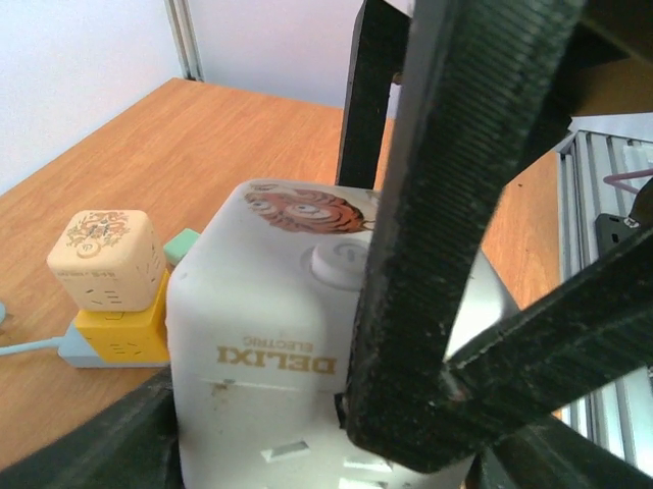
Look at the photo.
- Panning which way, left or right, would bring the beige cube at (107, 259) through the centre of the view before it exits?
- Left
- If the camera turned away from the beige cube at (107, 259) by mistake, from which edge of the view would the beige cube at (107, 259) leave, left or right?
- Left
